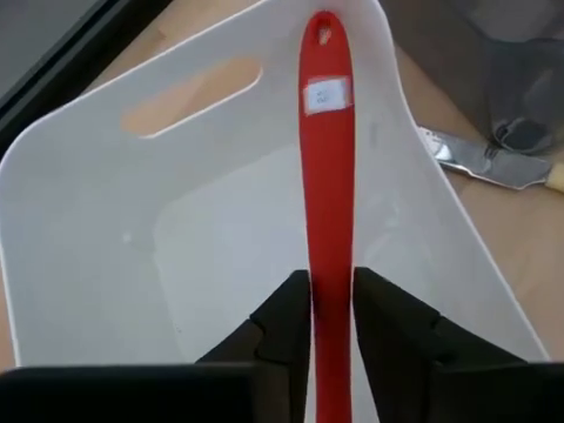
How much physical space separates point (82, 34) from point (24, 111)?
0.06 m

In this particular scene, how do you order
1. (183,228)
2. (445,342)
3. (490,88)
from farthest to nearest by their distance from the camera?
(183,228), (490,88), (445,342)

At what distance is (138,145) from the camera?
177 mm

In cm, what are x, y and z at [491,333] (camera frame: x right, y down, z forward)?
(8.3, 4.8, 14.8)

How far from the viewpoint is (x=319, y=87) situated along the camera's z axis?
0.300 feet

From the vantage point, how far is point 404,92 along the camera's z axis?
0.600 feet

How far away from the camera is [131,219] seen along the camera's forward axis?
0.19 m

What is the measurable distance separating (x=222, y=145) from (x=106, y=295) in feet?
0.29

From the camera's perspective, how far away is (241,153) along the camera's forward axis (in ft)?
0.63

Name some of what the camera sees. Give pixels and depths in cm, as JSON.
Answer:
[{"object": "red spoon", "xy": [323, 176], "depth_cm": 9.4}, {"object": "white tub", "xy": [89, 223], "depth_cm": 18.1}]

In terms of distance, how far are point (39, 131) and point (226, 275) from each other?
0.10 meters

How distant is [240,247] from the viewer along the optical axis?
0.18 m

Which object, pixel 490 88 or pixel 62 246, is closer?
pixel 490 88

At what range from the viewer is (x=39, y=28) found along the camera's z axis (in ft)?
4.93

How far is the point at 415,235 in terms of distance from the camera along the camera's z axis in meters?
0.17

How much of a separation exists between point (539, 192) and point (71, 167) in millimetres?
200

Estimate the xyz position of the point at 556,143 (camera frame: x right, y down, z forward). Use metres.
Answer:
(0.118, -0.029, 0.159)
